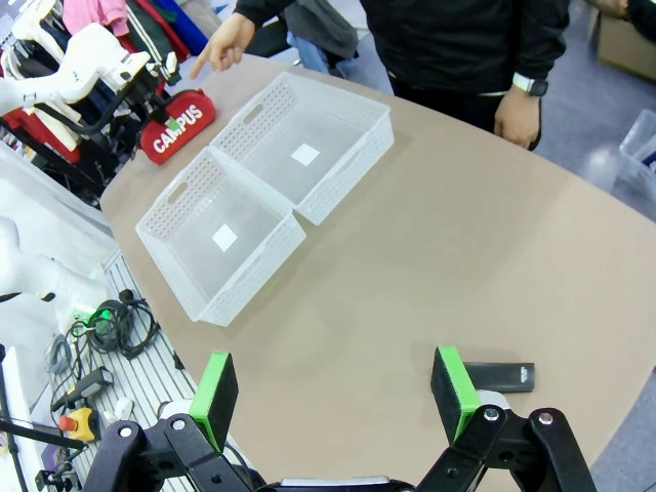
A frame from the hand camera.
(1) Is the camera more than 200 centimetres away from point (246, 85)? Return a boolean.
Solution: false
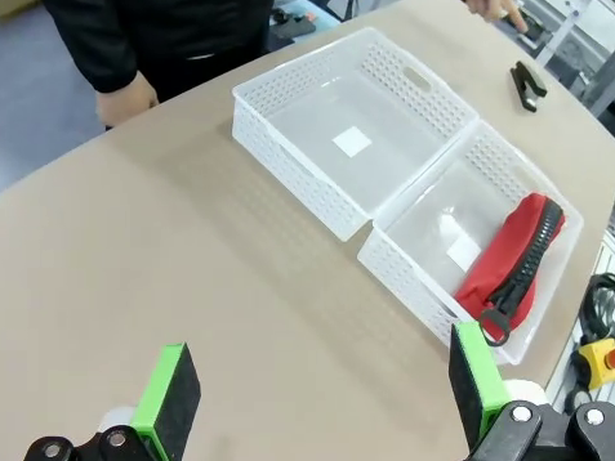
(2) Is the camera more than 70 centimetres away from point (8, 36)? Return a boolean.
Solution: true
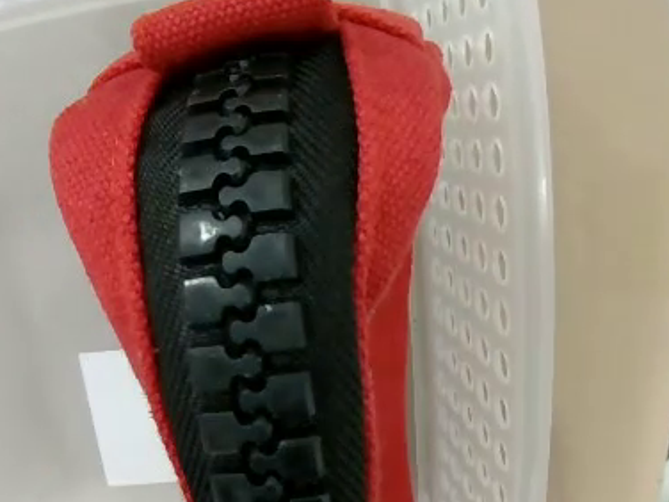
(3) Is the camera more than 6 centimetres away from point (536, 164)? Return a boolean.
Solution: true
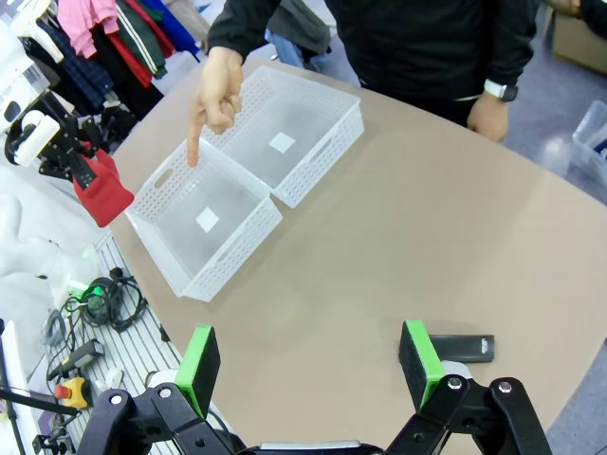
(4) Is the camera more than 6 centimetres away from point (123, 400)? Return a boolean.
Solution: true
